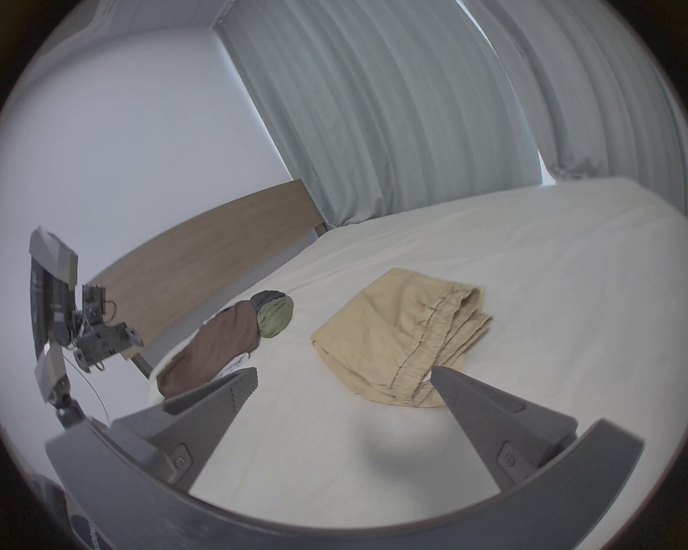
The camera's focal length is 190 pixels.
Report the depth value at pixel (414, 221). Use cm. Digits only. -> 80.1
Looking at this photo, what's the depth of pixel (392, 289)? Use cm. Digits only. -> 34.5
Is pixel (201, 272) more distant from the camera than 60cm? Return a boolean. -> True
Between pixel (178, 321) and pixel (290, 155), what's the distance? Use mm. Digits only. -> 1276
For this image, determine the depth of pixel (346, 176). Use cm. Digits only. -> 116.0
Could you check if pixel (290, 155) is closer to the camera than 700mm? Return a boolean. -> False
